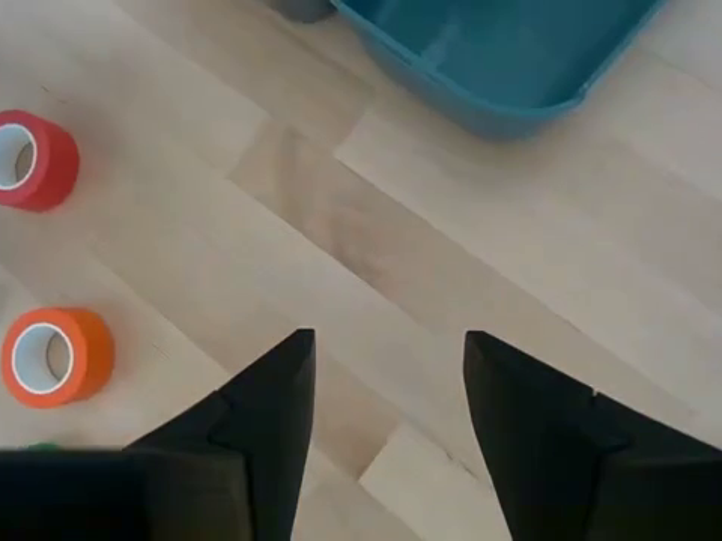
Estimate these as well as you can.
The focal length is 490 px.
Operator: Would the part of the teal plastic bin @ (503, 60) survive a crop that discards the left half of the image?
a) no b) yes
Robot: b
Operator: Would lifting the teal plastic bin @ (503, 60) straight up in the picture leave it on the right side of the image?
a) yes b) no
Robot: a
